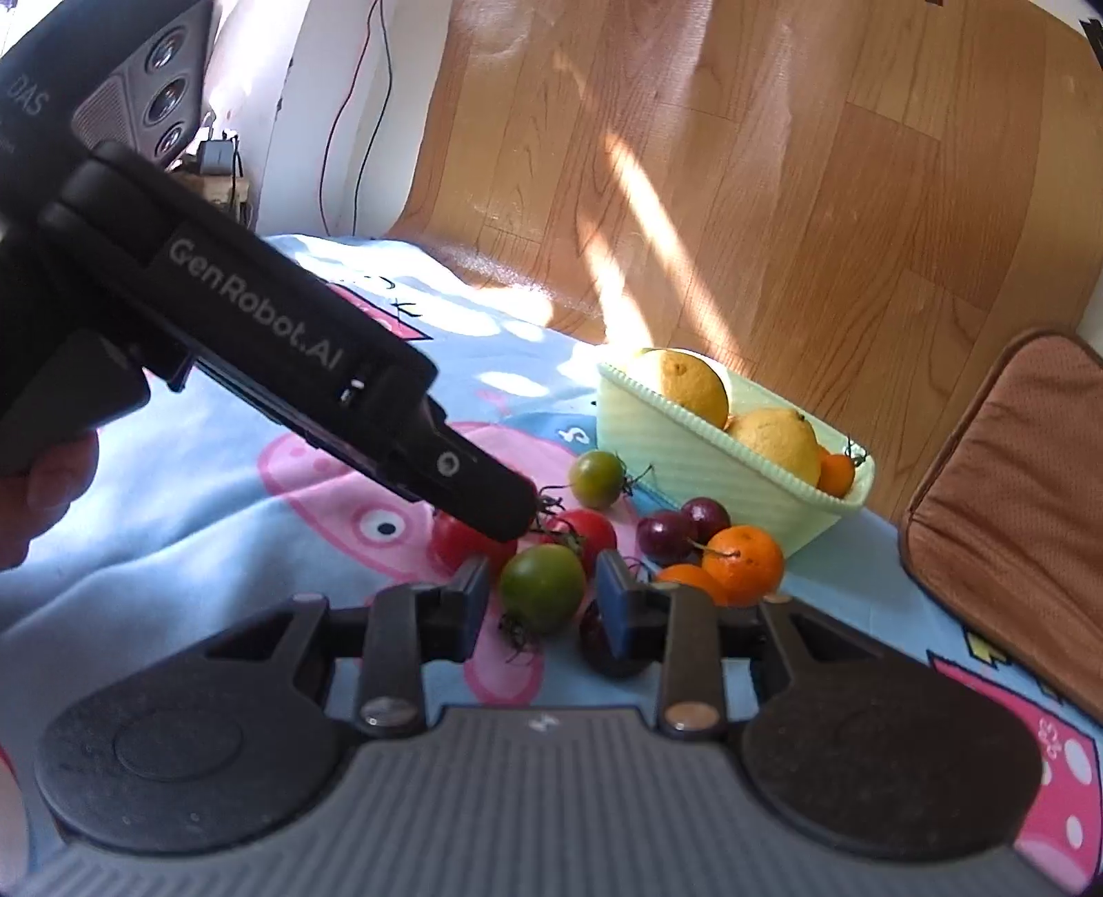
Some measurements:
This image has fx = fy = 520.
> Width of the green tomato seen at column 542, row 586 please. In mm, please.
28 mm
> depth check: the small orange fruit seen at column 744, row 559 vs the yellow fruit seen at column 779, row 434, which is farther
the yellow fruit
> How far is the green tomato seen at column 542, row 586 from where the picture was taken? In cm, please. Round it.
16 cm
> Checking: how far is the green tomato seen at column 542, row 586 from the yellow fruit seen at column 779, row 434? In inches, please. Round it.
7 in
